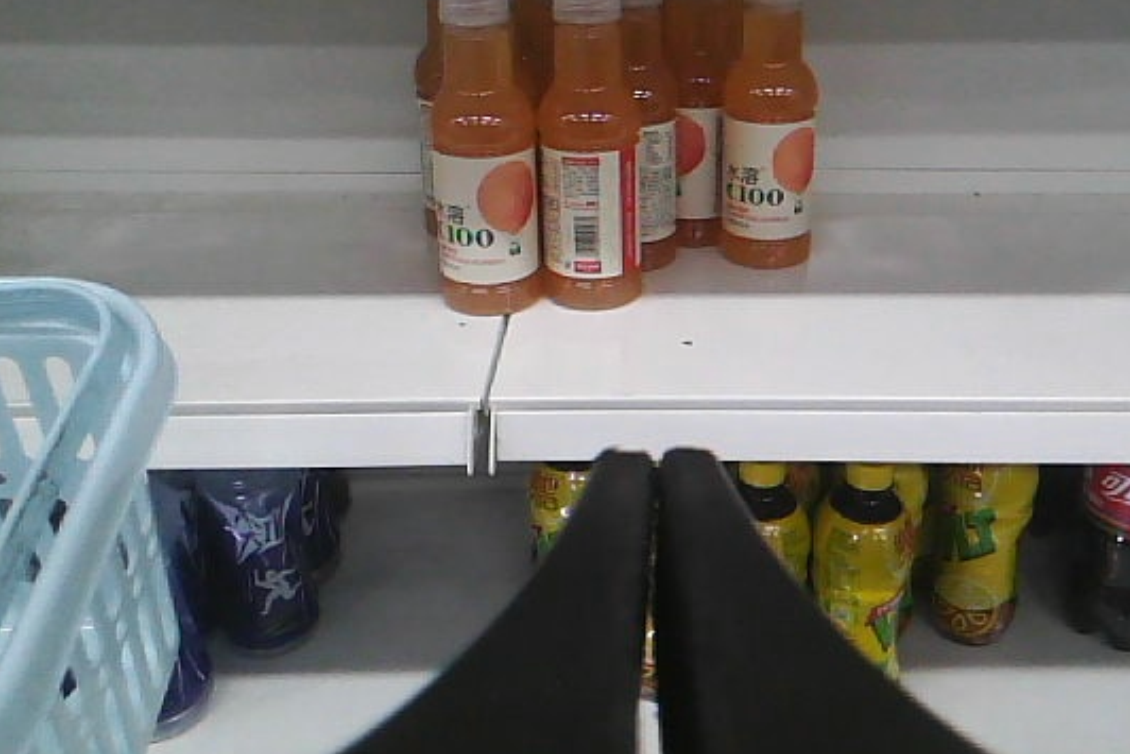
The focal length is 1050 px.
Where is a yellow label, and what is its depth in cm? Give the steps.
Location: (982, 498)
Edge pixels: (934, 547), (1016, 555)
Apparent span = √((1016 − 934)² + (555 − 547)²) = 82 px
Actual span ≈ 6.0 cm
Distance from the camera = focal length × actual span ÷ apparent span = 1050 × 6.0 ÷ 82 = 76.8 cm
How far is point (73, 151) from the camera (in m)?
0.868
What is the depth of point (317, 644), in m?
0.819
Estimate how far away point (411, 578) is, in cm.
88.9
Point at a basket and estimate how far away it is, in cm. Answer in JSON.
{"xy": [43, 370], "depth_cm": 35.9}
